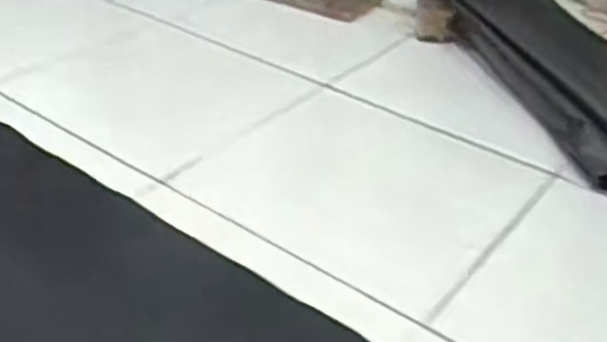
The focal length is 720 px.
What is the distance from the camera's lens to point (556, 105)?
115.2 cm

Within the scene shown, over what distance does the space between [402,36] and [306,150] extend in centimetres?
36.6

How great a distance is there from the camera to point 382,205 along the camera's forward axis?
4.113 ft

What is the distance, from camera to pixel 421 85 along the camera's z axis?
1391 millimetres

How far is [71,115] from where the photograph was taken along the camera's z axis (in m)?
1.23

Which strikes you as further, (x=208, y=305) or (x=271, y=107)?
(x=271, y=107)

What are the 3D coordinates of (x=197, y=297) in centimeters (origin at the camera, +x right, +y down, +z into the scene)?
(-12.2, 14.6, 81.7)

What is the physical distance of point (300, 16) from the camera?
61.31 inches

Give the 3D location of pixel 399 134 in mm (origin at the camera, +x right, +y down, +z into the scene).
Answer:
(161, -61, 1230)

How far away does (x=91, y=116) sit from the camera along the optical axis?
1.25 metres

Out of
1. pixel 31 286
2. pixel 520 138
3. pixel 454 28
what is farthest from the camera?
pixel 454 28

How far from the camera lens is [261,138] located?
1300 mm

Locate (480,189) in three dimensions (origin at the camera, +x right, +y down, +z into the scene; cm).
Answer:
(28.0, 3.0, 116.4)

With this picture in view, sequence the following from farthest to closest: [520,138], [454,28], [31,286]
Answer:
[454,28]
[520,138]
[31,286]

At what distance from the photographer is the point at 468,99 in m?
1.32

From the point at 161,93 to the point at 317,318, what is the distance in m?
0.65

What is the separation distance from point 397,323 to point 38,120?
0.63 metres

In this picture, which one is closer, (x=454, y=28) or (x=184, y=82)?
(x=184, y=82)

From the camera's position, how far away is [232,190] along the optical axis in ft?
4.28

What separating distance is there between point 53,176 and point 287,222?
0.52 metres

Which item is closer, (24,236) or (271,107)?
(24,236)

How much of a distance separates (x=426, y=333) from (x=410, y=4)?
35.37 inches

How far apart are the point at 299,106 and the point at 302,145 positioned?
0.230 ft
